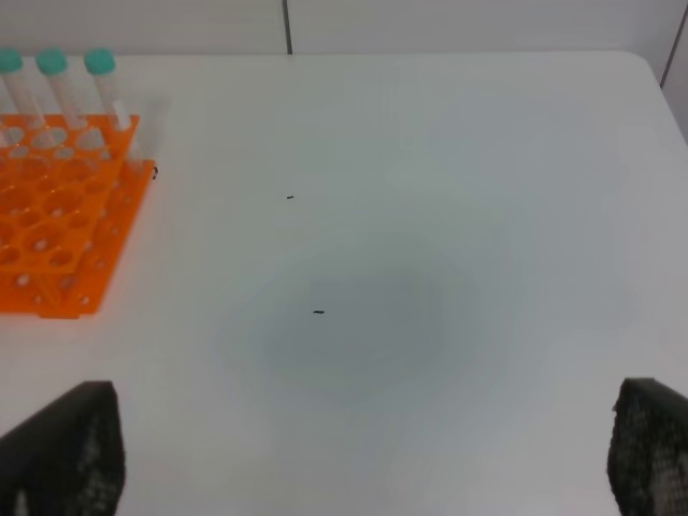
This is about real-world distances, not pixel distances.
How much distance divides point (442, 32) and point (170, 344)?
43.8 cm

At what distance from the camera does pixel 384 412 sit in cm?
41.8

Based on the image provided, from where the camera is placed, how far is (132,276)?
0.497 m

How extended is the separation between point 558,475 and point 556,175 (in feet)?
0.896

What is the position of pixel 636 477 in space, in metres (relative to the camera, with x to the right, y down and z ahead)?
(0.050, 0.038, 0.114)

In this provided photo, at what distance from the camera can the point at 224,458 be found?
0.398m

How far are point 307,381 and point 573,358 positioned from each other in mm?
179

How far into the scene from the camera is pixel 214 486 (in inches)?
15.23

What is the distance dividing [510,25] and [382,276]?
0.348 meters

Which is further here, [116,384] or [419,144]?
[419,144]

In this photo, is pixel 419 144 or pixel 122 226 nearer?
pixel 122 226

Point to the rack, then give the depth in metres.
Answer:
(53, 226), 0.475 metres

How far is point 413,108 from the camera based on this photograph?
637 mm

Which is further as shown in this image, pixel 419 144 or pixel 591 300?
pixel 419 144

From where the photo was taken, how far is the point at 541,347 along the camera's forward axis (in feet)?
1.473

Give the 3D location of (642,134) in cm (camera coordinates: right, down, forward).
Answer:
(27.0, -11.3, 60.3)

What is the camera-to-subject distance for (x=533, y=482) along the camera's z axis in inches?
15.20

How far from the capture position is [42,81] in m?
0.681
